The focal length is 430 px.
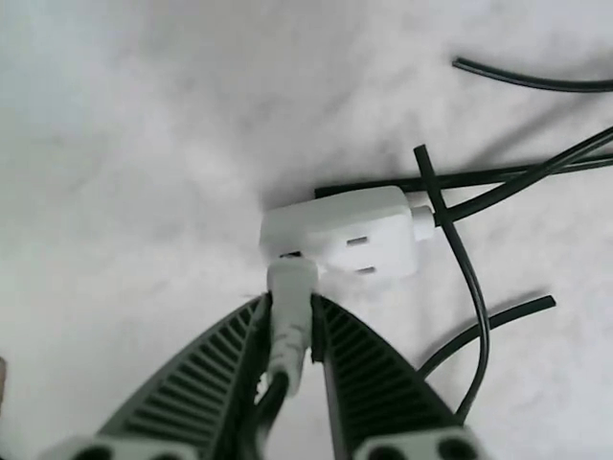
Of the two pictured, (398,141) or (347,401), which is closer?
(347,401)

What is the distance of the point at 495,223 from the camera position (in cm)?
16.6

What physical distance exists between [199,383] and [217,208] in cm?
7.9

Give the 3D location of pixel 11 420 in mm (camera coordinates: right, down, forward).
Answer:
(-134, 86, 196)

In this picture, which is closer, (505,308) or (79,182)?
(79,182)

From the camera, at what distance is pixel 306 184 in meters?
0.158

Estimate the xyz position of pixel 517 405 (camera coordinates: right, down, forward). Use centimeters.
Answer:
(9.7, 8.1, 20.0)

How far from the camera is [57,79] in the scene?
142 millimetres

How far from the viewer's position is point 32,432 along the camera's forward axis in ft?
0.652

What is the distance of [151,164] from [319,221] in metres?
0.063

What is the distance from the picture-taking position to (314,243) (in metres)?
0.148

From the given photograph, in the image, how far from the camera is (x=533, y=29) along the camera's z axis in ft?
0.462

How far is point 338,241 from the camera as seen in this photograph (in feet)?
0.485

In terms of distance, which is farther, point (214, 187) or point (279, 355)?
point (214, 187)

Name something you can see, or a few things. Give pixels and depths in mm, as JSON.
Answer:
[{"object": "socket block", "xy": [350, 235], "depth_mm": 147}, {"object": "white plug", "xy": [289, 309], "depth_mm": 121}]

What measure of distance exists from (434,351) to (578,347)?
63mm

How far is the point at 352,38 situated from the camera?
140mm

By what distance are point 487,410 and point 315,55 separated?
17.2 cm
